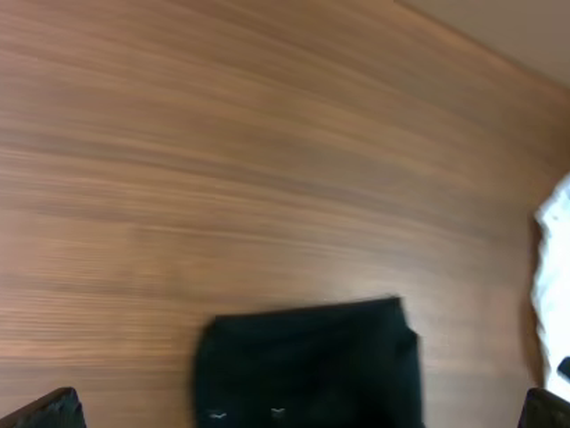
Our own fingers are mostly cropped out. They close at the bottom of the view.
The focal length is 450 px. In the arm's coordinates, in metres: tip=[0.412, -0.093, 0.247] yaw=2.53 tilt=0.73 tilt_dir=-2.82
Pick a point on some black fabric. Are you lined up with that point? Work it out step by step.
Black fabric: pixel (309, 380)
Where the gripper would land, going straight down: (132, 331)
Gap right in the image ≈ 0.145 m
Gap up in the image ≈ -0.043 m
Image right, in the arm's axes = (cos(yaw), sin(yaw)) = (cos(2.53), sin(2.53)) = (-0.819, 0.574)
Image up, in the arm's axes = (-sin(yaw), cos(yaw)) = (-0.574, -0.819)
Move = gap right × image right + gap up × image up = 0.145 × (-0.819, 0.574) + (-0.043) × (-0.574, -0.819) = (-0.094, 0.118) m
New position = tip + move = (0.412, -0.093) + (-0.094, 0.118) = (0.318, 0.025) m
Length of the move = √((-0.094)² + 0.118²) = 0.151 m
Lined up (within 0.02 m)? 0.151 ≥ 0.02, so no
